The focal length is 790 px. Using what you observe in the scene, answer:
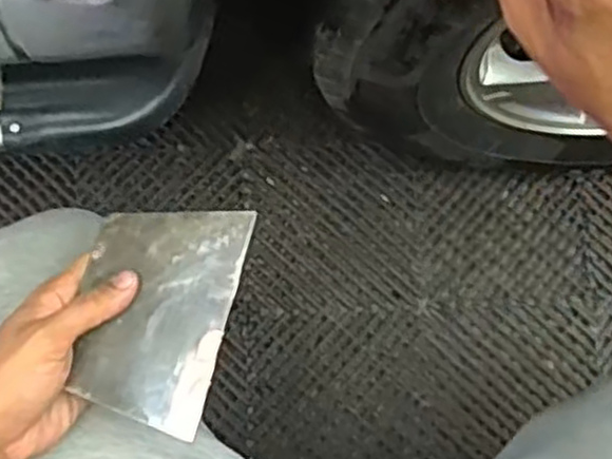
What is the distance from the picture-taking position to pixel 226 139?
96.0 cm

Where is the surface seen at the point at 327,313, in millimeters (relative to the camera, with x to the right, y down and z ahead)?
(25, 98, 916)

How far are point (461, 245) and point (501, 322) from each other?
3.99 inches

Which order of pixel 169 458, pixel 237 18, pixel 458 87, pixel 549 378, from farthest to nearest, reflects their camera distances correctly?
1. pixel 237 18
2. pixel 549 378
3. pixel 458 87
4. pixel 169 458

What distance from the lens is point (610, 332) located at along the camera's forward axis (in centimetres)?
88.2

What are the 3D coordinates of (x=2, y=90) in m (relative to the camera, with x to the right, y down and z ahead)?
(-0.251, -0.116, 0.675)

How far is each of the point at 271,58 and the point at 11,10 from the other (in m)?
0.48

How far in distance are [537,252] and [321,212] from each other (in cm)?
25.9

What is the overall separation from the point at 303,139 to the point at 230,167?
9.4 cm

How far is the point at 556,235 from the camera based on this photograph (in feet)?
3.00

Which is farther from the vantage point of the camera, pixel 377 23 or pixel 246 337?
pixel 246 337

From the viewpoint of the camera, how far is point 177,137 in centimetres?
97.6

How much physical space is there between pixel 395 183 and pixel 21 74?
1.446 feet

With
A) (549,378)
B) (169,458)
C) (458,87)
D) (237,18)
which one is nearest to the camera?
(169,458)

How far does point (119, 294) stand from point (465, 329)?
1.701 feet

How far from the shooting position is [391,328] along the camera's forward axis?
90.9 centimetres

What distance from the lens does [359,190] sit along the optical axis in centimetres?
94.6

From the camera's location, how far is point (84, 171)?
0.97 meters

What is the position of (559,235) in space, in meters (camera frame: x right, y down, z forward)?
(0.299, 0.007, 0.914)

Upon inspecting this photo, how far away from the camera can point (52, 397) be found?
1.565ft

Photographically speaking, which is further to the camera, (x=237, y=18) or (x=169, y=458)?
(x=237, y=18)

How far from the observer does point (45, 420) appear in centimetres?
49.5
